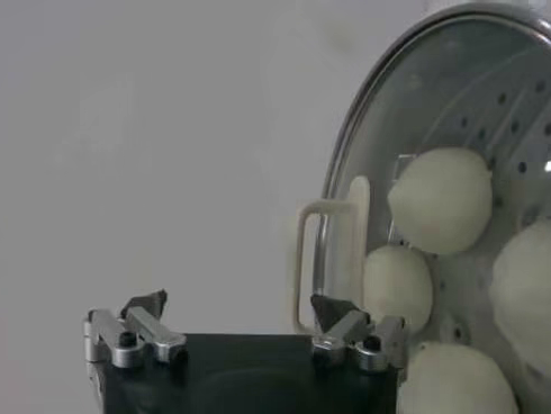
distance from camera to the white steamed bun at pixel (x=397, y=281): 300 millimeters.
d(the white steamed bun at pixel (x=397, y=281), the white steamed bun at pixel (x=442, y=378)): 88 millimeters.
